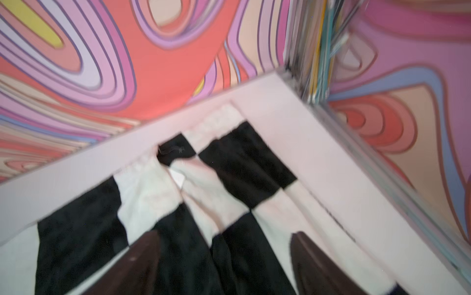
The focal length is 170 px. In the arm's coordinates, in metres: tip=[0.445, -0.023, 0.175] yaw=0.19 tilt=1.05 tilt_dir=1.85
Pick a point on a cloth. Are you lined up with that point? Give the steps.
Cloth: pixel (246, 230)
Spot straight below the gripper: (249, 255)
Error right in the image ≈ -0.004 m
Error up in the image ≈ 0.028 m
Image right, in the arm's axes = (cos(yaw), sin(yaw)) = (cos(0.19), sin(0.19)) = (0.982, 0.189)
Image up, in the arm's axes = (-sin(yaw), cos(yaw)) = (-0.189, 0.982)
Move = error right × image right + error up × image up = -0.004 × (0.982, 0.189) + 0.028 × (-0.189, 0.982) = (-0.009, 0.027) m
Goal = tip + move = (0.445, -0.023) + (-0.009, 0.027) = (0.436, 0.004) m
Distance to move = √((-0.009)² + 0.027²) = 0.028 m
Lined up (within 0.02 m)? 0.028 ≥ 0.02, so no
